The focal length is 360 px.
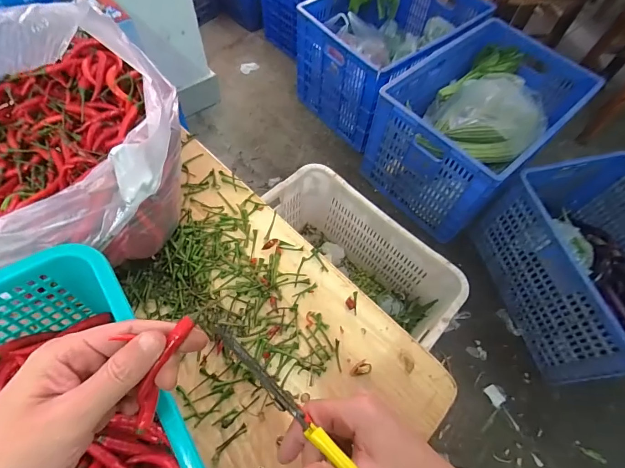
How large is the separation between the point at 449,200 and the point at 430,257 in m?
0.289

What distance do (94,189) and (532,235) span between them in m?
1.155

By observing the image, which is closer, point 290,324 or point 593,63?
point 290,324

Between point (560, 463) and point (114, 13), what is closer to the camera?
point (114, 13)

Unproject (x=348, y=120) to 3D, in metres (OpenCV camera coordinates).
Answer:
(0.152, -0.477, 1.498)

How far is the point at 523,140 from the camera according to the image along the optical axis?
1.272 metres

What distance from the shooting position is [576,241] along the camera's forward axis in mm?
1151

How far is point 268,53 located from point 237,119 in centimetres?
50.4

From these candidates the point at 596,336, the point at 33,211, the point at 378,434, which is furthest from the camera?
the point at 596,336

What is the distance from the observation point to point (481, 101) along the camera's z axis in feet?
4.052

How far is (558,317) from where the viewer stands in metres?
1.044

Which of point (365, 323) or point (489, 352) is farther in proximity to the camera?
point (489, 352)

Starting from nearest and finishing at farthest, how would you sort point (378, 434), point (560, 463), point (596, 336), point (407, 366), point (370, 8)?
1. point (378, 434)
2. point (407, 366)
3. point (596, 336)
4. point (560, 463)
5. point (370, 8)

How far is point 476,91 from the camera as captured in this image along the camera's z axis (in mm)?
1304

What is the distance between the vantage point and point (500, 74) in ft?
4.499

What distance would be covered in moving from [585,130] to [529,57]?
0.589 meters

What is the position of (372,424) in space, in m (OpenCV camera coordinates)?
(0.045, 0.144, 0.267)

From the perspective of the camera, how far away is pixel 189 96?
1497 millimetres

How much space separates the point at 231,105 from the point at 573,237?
1.425m

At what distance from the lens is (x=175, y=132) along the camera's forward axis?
0.426 m

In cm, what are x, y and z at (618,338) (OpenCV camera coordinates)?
(74.1, 25.3, 85.9)

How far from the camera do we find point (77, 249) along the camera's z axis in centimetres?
32.3

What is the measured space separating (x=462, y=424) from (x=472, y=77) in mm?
1268
